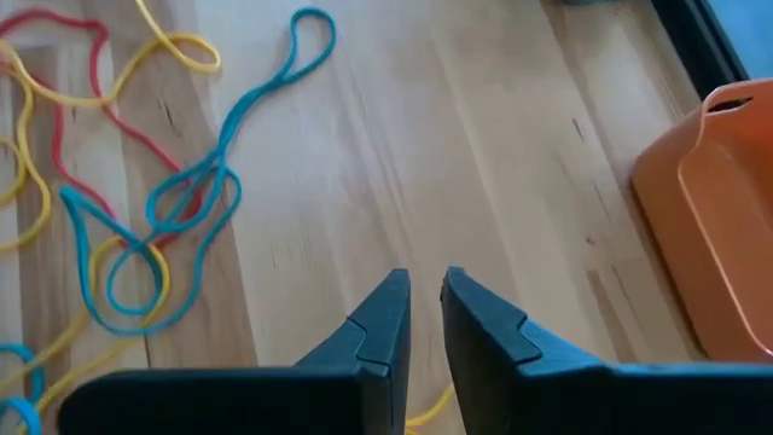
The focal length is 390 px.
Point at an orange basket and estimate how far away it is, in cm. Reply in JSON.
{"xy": [704, 169], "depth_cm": 24.8}
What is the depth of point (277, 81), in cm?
21.2
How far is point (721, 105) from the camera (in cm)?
22.2
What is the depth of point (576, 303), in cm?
21.2
